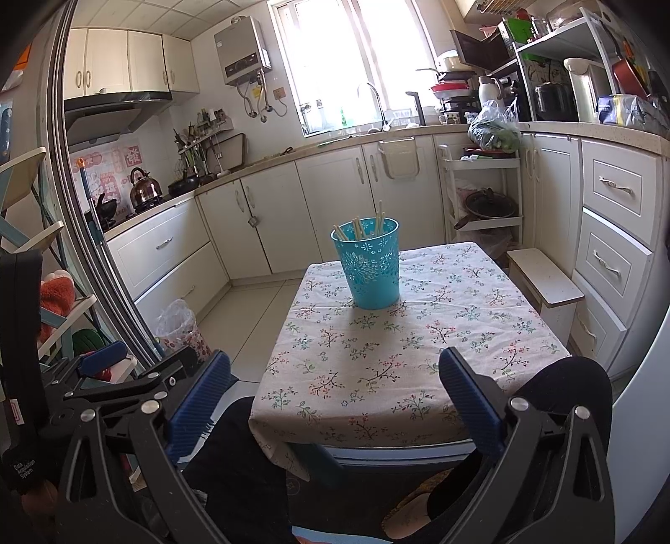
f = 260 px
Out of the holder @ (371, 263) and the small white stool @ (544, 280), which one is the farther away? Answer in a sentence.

The small white stool is further.

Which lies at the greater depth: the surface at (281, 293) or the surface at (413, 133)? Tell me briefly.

Farther: the surface at (281, 293)

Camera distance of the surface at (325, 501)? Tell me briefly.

About 0.501 metres.

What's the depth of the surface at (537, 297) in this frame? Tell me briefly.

Maybe 0.646 metres.

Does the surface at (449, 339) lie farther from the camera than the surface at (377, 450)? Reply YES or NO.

NO

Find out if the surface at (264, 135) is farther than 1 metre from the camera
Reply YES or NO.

YES

